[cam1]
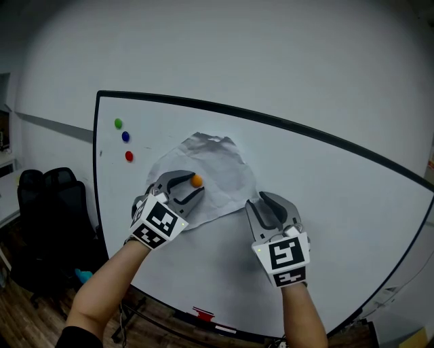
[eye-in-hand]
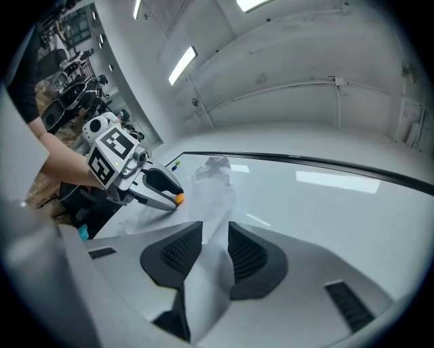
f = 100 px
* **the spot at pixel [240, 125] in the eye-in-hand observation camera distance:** 1736 millimetres.
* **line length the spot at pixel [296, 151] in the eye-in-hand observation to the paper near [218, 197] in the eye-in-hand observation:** 881 millimetres.
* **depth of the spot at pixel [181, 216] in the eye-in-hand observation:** 184 millimetres.
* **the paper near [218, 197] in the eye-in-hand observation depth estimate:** 179 millimetres.
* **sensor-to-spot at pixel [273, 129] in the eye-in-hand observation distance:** 1134 millimetres.
